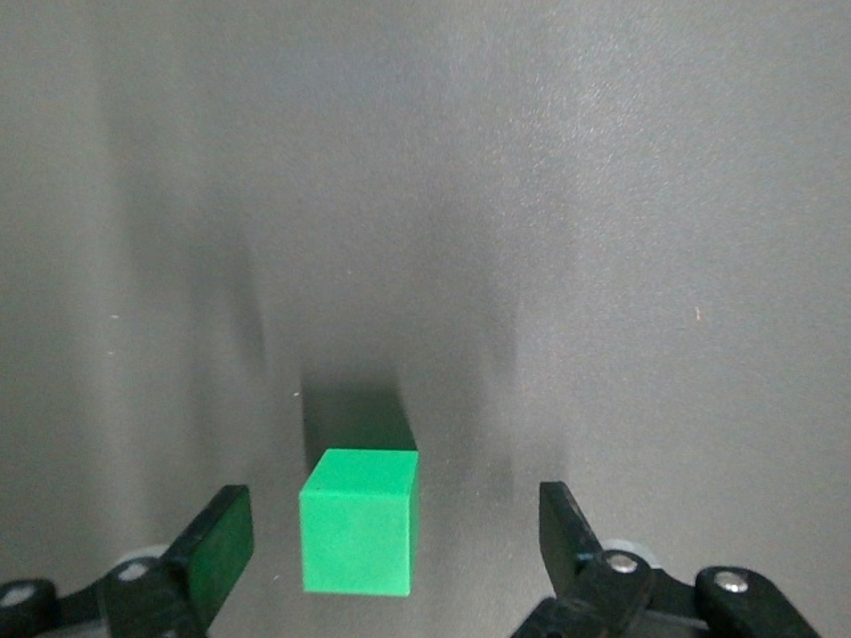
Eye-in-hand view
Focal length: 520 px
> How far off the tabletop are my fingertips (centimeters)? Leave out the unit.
3.1
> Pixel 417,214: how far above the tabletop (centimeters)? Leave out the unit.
0.0
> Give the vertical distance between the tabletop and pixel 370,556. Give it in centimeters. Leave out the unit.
3.6
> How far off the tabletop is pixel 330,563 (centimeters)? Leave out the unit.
3.5
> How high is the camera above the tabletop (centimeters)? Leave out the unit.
18.1
